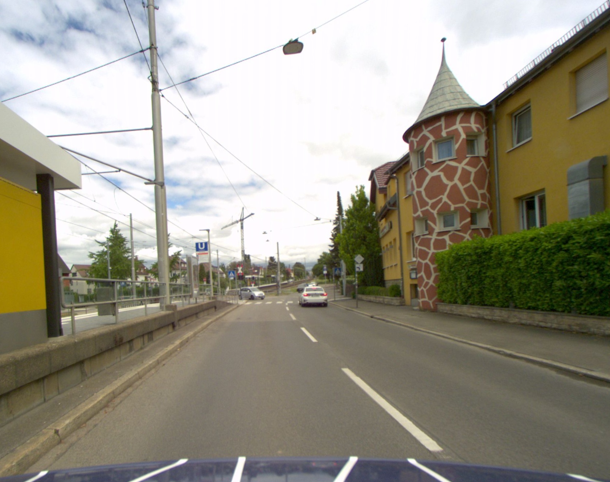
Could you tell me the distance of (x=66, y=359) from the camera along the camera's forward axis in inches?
149

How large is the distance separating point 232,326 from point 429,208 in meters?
9.79

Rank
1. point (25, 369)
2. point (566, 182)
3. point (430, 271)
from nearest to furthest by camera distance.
point (25, 369) → point (566, 182) → point (430, 271)

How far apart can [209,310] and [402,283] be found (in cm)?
1089

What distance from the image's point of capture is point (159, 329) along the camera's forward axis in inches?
316

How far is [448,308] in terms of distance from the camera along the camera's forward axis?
14268 mm

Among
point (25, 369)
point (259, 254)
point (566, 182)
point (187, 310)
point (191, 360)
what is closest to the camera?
point (25, 369)

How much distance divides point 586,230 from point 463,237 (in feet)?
19.9

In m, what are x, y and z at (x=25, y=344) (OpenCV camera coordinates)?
(-3.42, 1.23, 3.36)

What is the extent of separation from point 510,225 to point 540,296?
5.43 meters

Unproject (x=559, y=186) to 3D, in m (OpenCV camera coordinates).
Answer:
(8.01, -1.58, 12.94)

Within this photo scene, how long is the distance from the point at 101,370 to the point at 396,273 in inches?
759

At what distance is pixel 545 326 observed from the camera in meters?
9.84

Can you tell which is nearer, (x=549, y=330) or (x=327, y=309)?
(x=549, y=330)

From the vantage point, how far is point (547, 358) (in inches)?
292

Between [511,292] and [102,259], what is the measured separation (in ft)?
154

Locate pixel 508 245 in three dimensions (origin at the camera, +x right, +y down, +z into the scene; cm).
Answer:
(576, 25, 1108)

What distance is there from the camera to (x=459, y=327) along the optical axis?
38.8 feet

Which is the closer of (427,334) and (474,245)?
(427,334)

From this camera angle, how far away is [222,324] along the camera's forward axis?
44.8 feet

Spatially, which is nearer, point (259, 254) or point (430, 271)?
point (430, 271)

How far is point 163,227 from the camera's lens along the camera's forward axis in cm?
997

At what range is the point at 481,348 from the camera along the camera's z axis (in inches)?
338
